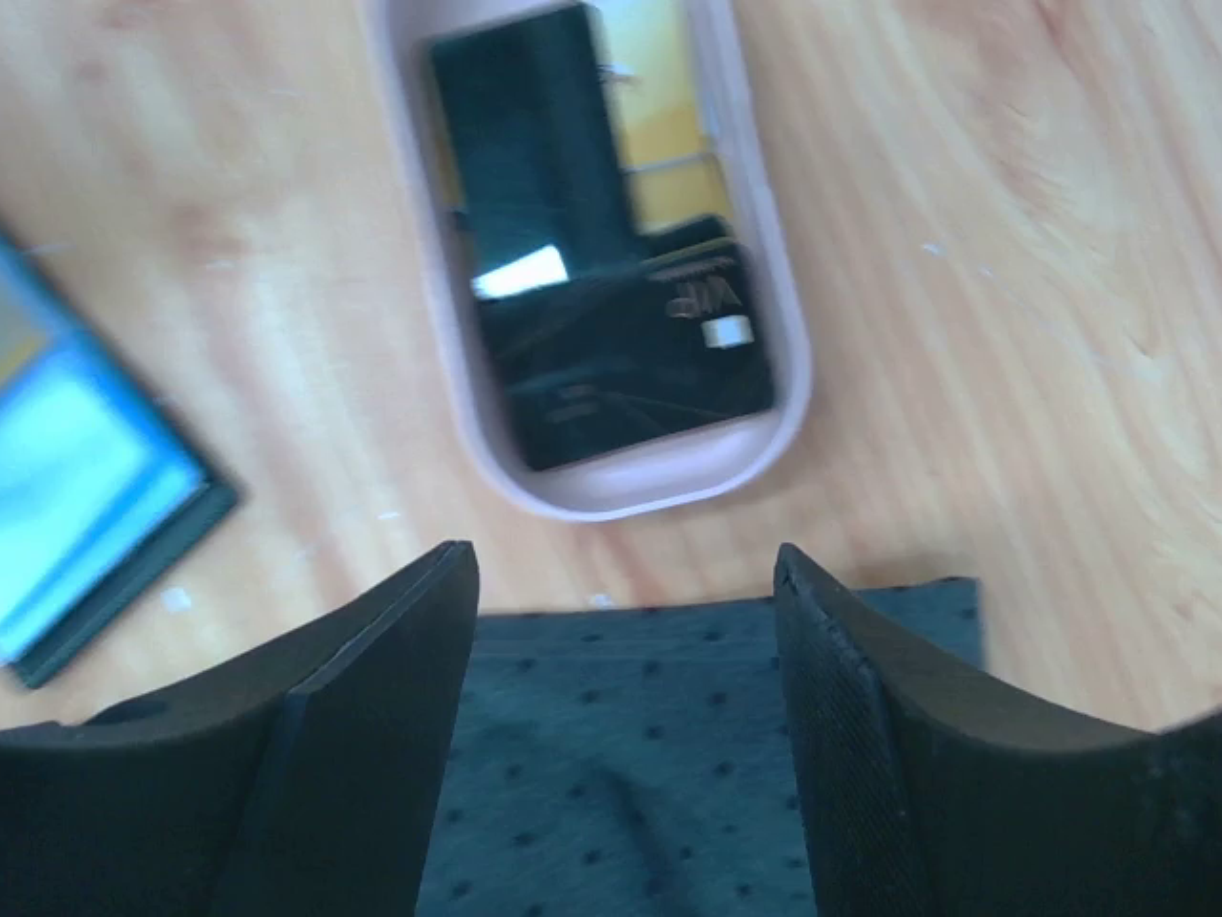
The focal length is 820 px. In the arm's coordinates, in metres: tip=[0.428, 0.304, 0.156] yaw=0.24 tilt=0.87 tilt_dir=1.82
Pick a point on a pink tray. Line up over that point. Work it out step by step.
Pink tray: pixel (611, 501)
Going straight down, the gripper lands at: (635, 516)
Error right in the picture ≈ -0.008 m
Error up in the picture ≈ 0.005 m
Picture right, in the arm's axes = (cos(yaw), sin(yaw)) = (cos(0.24), sin(0.24)) = (0.971, 0.238)
Picture up, in the arm's axes = (-sin(yaw), cos(yaw)) = (-0.238, 0.971)
Move = error right × picture right + error up × picture up = -0.008 × (0.971, 0.238) + 0.005 × (-0.238, 0.971) = (-0.009, 0.003) m
Goal = tip + move = (0.428, 0.304) + (-0.009, 0.003) = (0.419, 0.307) m
Length of the move = √((-0.009)² + 0.003²) = 0.009 m
Already lined up (within 0.02 m)? 0.009 < 0.02, so yes
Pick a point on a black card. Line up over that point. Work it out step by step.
Black card: pixel (631, 373)
Going straight down, the gripper lands at: (635, 516)
Error right in the picture ≈ -0.001 m
Error up in the picture ≈ 0.046 m
Picture right, in the arm's axes = (cos(yaw), sin(yaw)) = (cos(0.24), sin(0.24)) = (0.971, 0.238)
Picture up, in the arm's axes = (-sin(yaw), cos(yaw)) = (-0.238, 0.971)
Move = error right × picture right + error up × picture up = -0.001 × (0.971, 0.238) + 0.046 × (-0.238, 0.971) = (-0.012, 0.044) m
Goal = tip + move = (0.428, 0.304) + (-0.012, 0.044) = (0.416, 0.348) m
Length of the move = √((-0.012)² + 0.044²) = 0.046 m
Already lined up (within 0.02 m)? 0.046 ≥ 0.02, so no
